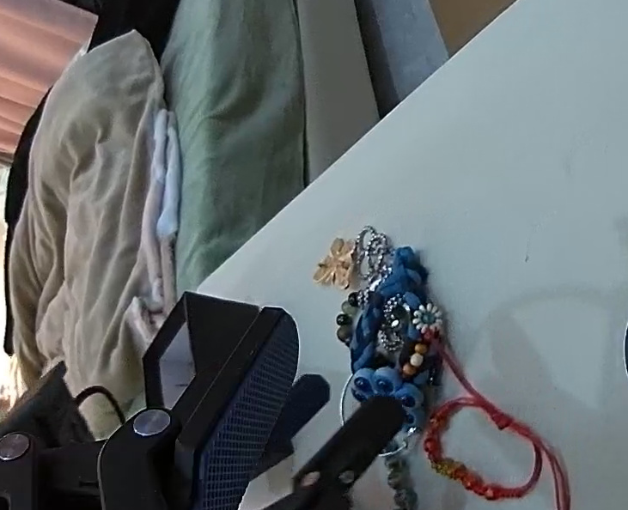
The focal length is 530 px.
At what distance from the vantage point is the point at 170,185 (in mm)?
631

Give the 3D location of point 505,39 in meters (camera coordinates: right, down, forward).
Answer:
(0.091, -0.105, 0.230)

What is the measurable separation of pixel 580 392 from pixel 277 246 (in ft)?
0.812

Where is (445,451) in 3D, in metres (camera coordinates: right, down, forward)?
(0.054, 0.090, 0.223)

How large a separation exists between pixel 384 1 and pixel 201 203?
0.827m

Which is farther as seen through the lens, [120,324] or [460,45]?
[460,45]

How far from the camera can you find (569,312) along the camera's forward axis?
18.2 centimetres

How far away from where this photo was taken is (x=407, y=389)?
228mm

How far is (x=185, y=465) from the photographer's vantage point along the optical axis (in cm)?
8.0

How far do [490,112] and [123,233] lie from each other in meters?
0.523

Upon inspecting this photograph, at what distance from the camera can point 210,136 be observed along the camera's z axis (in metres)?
0.634

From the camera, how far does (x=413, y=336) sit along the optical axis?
233mm

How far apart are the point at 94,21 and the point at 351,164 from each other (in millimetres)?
1851

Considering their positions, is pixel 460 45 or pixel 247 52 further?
pixel 460 45

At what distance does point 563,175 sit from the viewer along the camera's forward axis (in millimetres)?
192

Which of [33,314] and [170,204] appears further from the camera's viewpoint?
[33,314]

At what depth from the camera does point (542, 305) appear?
7.60 inches

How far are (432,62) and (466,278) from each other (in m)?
0.838

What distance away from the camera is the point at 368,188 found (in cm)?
30.4

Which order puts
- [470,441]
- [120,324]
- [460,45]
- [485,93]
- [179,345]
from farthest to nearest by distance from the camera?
[460,45]
[120,324]
[179,345]
[485,93]
[470,441]

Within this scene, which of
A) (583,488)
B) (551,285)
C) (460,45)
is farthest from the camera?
(460,45)

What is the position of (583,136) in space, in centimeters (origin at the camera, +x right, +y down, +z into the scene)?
(10.6, -4.6, 18.5)

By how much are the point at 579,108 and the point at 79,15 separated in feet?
6.567
